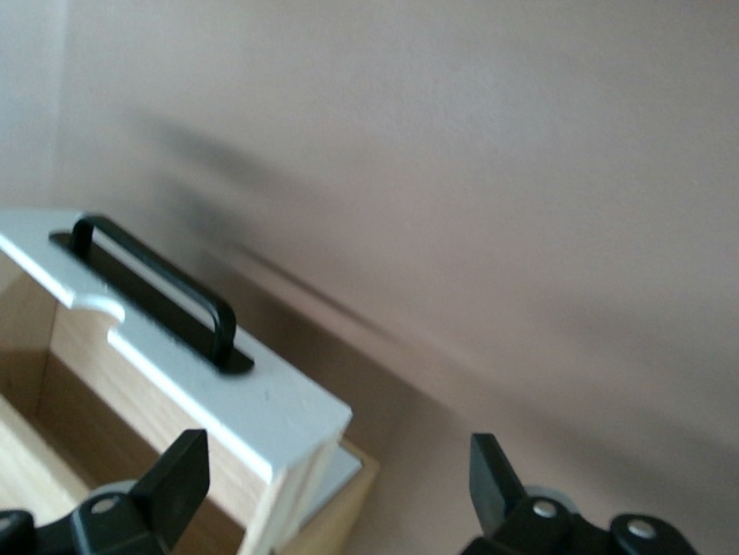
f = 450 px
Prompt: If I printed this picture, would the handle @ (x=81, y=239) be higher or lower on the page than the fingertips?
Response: The handle @ (x=81, y=239) is higher in the picture.

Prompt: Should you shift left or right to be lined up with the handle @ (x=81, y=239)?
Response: The answer is left.

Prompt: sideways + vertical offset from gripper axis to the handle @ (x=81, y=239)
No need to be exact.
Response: Go 21 cm left and 7 cm up.

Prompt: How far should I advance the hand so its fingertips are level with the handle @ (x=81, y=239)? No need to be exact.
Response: 18 cm ahead.

